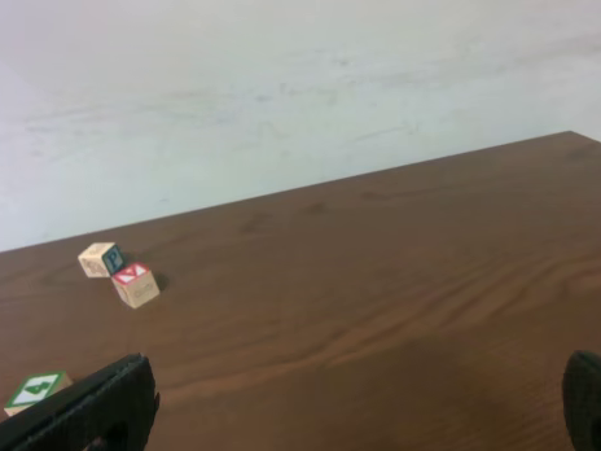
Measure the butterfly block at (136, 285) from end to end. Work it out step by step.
Actual size ~ 3.9 cm
Edges: (125, 267), (145, 300)
Size in the image = sqrt((145 - 125)**2 + (300 - 267)**2) = 39 px
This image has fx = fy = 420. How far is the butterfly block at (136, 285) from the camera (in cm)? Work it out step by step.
Distance = focal length * actual size / size in the image = 420 * 3.9 / 39 = 42.0 cm
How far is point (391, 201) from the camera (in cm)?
55.7
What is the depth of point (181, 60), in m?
0.532
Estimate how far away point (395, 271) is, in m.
0.427
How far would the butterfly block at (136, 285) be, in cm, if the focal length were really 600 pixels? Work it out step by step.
Distance = focal length * actual size / size in the image = 600 * 3.9 / 39 = 60.0 cm
